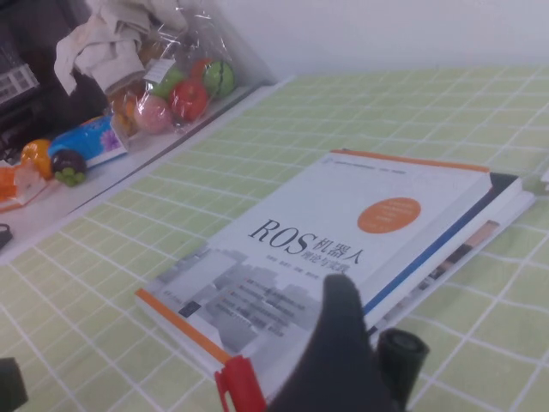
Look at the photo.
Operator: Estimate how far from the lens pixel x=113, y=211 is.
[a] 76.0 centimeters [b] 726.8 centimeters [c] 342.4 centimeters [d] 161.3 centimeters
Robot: a
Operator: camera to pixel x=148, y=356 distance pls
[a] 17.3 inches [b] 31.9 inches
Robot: a
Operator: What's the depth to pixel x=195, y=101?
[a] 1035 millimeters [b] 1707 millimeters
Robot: a
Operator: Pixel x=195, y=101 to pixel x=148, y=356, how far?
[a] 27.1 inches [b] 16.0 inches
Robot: a
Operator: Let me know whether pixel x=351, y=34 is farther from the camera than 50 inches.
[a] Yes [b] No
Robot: b
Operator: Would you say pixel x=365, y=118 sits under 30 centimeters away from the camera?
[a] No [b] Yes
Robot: a
